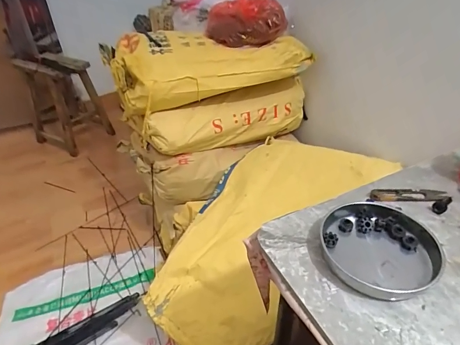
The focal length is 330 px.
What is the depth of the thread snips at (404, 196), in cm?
50.3
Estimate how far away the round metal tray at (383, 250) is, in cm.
42.0
